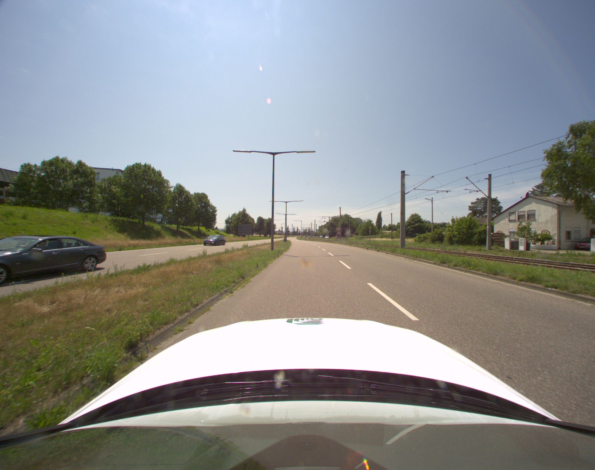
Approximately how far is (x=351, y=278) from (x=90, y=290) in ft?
22.7

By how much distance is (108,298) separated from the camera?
4334mm

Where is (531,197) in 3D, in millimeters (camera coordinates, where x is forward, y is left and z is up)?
(30721, -31736, 4874)

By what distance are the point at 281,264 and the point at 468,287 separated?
303 inches

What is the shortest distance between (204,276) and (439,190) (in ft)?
69.7

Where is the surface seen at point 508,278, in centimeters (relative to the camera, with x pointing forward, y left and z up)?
(663, -616, -131)

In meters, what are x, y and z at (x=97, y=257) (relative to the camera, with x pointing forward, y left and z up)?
(9.50, 8.70, -0.99)

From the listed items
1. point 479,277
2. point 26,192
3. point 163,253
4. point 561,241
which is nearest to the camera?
point 479,277

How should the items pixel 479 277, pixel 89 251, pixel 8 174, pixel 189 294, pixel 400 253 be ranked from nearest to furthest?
pixel 189 294, pixel 479 277, pixel 89 251, pixel 400 253, pixel 8 174

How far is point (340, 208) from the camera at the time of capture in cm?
7131

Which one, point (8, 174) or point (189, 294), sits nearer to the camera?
point (189, 294)

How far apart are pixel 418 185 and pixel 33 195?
157ft

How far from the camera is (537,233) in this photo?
27.6 metres

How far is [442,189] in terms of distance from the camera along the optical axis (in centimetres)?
2044

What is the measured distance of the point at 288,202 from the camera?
47983 millimetres

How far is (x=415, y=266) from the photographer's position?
9.94m

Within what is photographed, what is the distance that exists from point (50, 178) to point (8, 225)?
16.6m

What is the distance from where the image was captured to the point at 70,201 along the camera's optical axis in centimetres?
3164

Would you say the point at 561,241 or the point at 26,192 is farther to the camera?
the point at 26,192

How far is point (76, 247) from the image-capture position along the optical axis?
8525 millimetres

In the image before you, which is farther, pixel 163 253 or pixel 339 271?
pixel 163 253

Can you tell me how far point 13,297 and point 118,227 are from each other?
1311 inches

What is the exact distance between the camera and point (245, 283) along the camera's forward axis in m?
7.02
